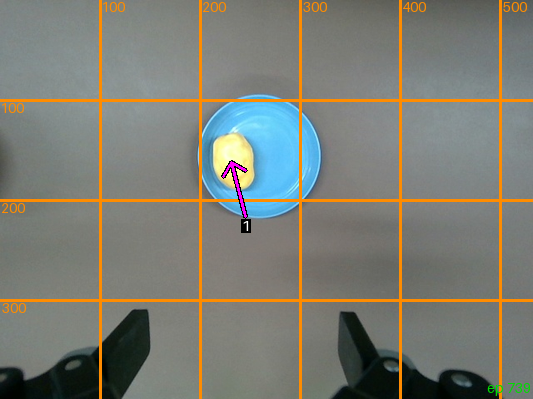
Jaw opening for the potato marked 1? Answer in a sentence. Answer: A gripper closing on the potato marked 1 needs an opening of about 6.3 centimeters.
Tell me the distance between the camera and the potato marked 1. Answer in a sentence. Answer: The distance from the camera to the potato marked 1 is 49.1 centimeters.
